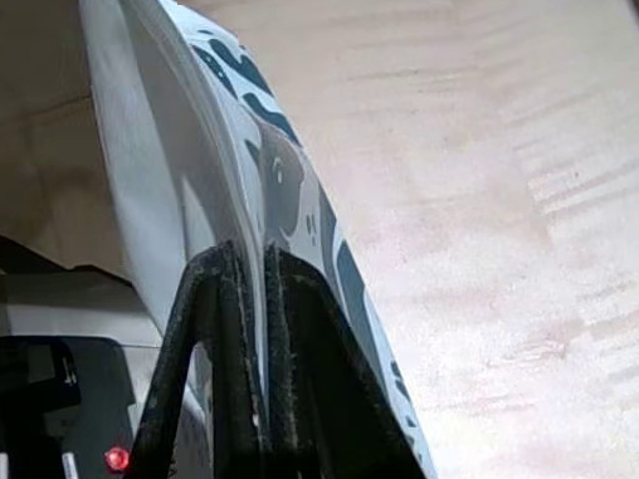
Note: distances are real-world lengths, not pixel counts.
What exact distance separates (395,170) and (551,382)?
0.109 meters

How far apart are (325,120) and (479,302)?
0.105m

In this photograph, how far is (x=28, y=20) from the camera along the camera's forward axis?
130.4cm

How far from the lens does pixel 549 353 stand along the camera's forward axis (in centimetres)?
34.0

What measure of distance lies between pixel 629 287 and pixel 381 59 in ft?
0.475

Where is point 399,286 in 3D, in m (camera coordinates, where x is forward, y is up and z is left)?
(0.347, -0.019, -0.032)

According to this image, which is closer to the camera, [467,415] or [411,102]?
[467,415]

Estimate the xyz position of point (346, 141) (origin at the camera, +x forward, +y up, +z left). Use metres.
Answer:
(0.371, 0.043, -0.010)

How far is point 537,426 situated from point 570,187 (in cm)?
10.5

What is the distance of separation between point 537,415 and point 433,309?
0.187 feet

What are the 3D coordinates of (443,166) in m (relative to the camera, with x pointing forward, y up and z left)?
(0.369, 0.031, -0.052)

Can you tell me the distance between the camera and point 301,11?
0.396m

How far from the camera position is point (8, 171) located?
119.5cm

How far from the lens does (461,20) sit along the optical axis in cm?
39.9

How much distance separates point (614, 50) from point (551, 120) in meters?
0.047

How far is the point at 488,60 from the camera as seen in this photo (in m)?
0.391

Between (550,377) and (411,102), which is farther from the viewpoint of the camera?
(411,102)

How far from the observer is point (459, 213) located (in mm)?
361

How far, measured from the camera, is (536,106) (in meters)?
0.383

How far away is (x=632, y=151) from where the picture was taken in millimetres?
378
